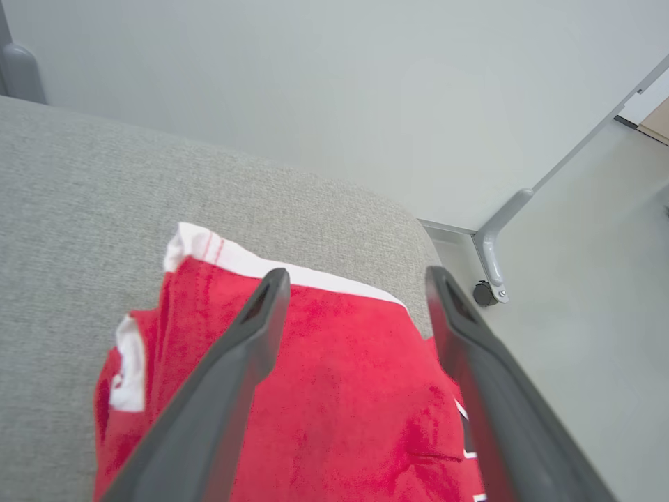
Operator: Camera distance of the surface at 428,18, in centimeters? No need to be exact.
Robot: Around 48 centimeters.
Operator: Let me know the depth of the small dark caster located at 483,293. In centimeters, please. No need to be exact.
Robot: I'd say 92 centimeters.
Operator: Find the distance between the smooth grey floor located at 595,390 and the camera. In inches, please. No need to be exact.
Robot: Looks like 36 inches.
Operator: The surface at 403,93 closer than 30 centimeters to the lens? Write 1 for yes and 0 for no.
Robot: 0
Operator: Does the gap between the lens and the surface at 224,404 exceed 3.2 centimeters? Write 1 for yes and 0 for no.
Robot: 1
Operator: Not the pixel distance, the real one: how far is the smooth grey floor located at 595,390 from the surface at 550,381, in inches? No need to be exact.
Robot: My estimate is 6 inches.
